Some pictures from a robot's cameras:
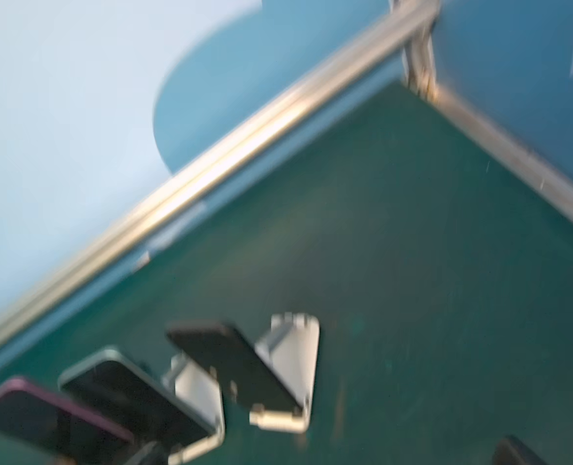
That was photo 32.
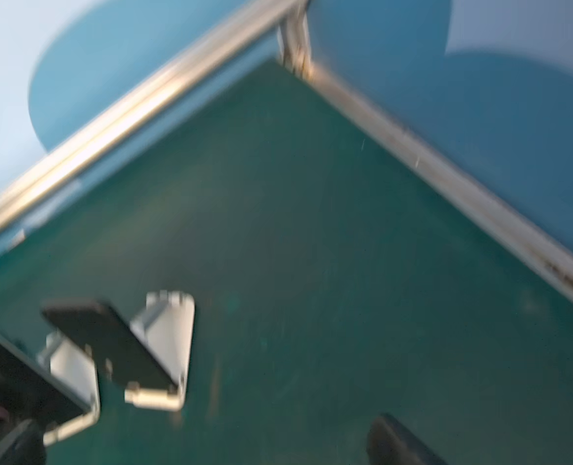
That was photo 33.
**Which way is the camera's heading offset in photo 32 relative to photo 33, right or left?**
Left.

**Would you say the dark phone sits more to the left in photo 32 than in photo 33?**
No.

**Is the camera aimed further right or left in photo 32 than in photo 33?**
Left.

